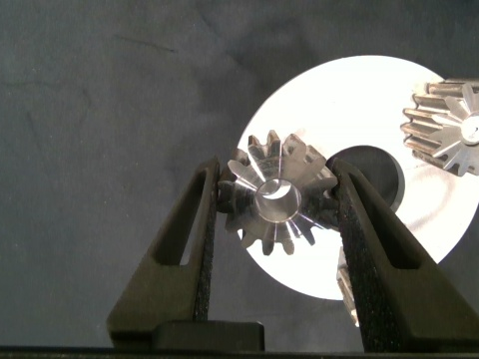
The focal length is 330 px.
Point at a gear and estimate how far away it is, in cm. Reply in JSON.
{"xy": [461, 129], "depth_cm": 13.8}
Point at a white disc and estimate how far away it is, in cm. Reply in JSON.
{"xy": [339, 105], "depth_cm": 16.1}
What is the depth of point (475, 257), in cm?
19.9
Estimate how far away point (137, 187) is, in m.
0.18
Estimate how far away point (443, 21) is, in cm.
15.9
